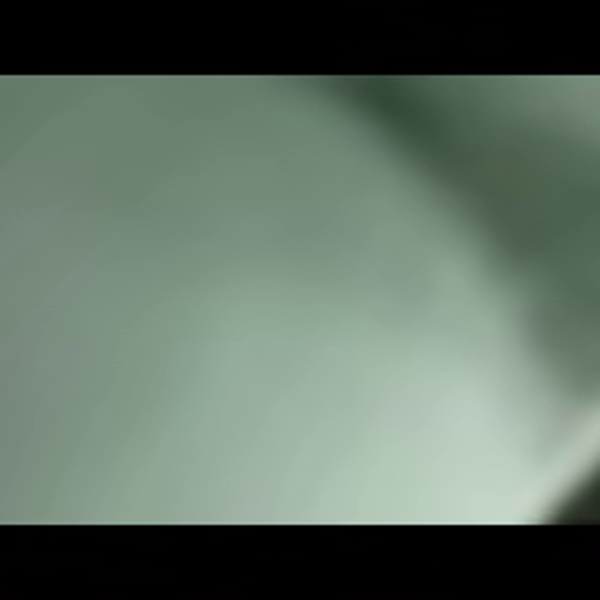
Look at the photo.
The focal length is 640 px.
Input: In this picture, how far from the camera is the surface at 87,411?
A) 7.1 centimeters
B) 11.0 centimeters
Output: A)
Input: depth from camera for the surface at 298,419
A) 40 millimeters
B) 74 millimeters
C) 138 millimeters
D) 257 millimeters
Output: B)
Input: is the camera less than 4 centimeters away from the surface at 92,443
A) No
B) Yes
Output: A)
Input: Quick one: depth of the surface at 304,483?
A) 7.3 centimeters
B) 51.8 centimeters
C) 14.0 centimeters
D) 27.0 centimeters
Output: A)
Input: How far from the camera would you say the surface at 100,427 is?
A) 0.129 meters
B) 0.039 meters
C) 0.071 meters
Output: C)
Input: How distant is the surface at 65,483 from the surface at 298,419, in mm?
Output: 26 millimeters.
